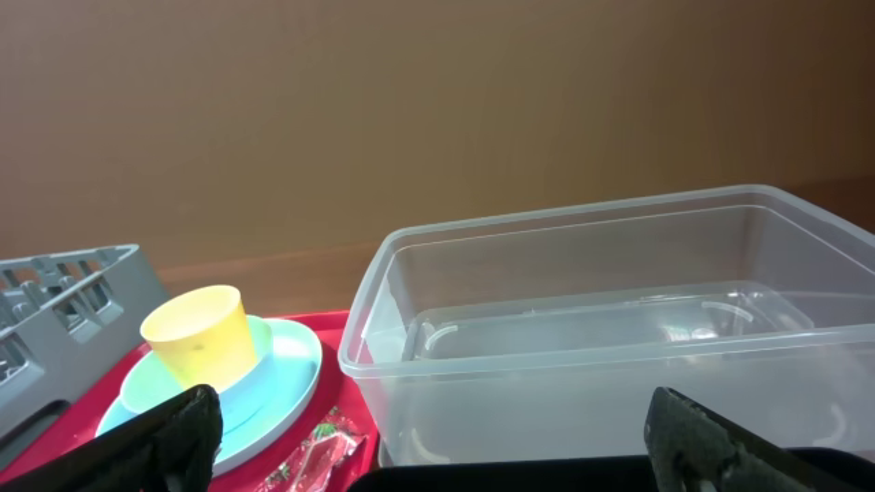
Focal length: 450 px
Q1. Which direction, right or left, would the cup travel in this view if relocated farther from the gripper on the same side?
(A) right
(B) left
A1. (B) left

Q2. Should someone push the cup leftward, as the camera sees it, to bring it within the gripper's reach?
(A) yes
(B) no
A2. (B) no

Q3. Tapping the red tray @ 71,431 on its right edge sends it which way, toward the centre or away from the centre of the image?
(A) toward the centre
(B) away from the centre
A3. (B) away from the centre

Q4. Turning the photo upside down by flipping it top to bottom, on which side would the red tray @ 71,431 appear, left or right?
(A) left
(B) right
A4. (A) left

